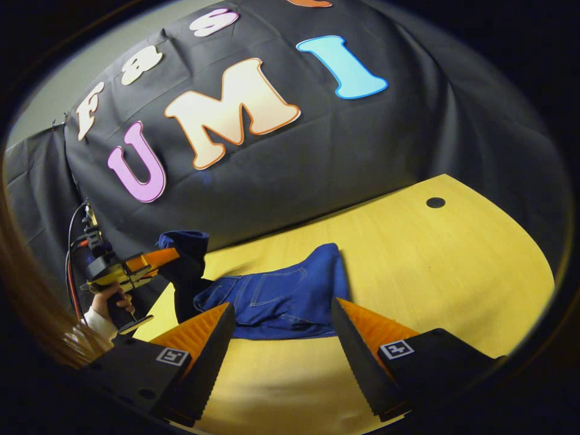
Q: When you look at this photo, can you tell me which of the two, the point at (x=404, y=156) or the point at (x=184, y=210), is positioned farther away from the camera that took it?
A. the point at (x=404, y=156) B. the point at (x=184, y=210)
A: B
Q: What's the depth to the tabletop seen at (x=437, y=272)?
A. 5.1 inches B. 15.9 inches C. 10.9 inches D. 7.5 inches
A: C
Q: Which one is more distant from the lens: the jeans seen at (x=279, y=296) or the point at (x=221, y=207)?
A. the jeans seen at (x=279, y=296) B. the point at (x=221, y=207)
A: B
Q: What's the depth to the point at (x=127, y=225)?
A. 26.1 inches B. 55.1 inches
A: A
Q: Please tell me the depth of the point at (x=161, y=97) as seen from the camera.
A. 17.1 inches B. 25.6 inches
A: A
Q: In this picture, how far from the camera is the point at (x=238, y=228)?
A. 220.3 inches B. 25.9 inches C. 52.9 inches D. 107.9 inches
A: B
